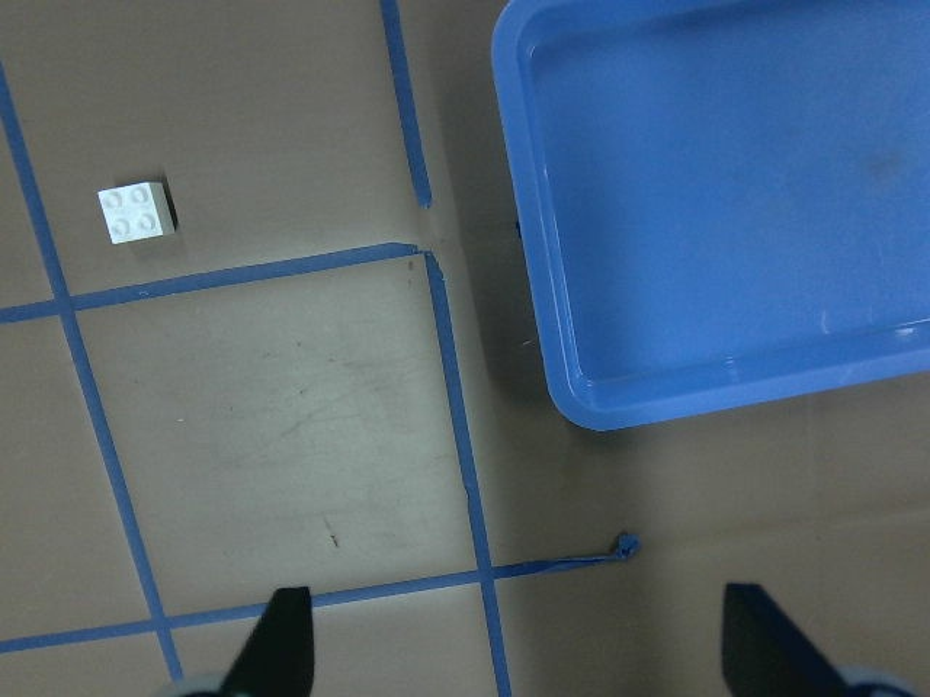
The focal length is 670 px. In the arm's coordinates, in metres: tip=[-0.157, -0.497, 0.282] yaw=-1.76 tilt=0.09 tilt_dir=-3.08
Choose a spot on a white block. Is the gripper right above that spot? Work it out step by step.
White block: at (137, 214)
Where the gripper would land: (480, 351)
Offset right in the image ≈ -0.205 m
Offset up in the image ≈ 0.094 m
Image right, in the arm's axes = (cos(yaw), sin(yaw)) = (cos(-1.76), sin(-1.76)) = (-0.188, -0.982)
Image up, in the arm's axes = (-sin(yaw), cos(yaw)) = (0.982, -0.188)
Move = offset right * image right + offset up * image up = -0.205 * (-0.188, -0.982) + 0.094 * (0.982, -0.188) = (0.131, 0.184) m
Target = tip + move = (-0.157, -0.497) + (0.131, 0.184) = (-0.026, -0.313) m
Length of the move = sqrt(0.131^2 + 0.184^2) = 0.226 m
Lined up (within 0.02 m)? 0.226 >= 0.02, so no
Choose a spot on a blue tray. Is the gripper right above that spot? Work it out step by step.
Blue tray: at (721, 159)
Where the gripper would land: (480, 351)
Offset right in the image ≈ 0.152 m
Offset up in the image ≈ 0.120 m
Image right, in the arm's axes = (cos(yaw), sin(yaw)) = (cos(-1.76), sin(-1.76)) = (-0.188, -0.982)
Image up, in the arm's axes = (-sin(yaw), cos(yaw)) = (0.982, -0.188)
Move = offset right * image right + offset up * image up = 0.152 * (-0.188, -0.982) + 0.120 * (0.982, -0.188) = (0.089, -0.172) m
Target = tip + move = (-0.157, -0.497) + (0.089, -0.172) = (-0.068, -0.669) m
Length of the move = sqrt(0.089^2 + (-0.172)^2) = 0.194 m
Lined up (within 0.02 m)? 0.194 >= 0.02, so no
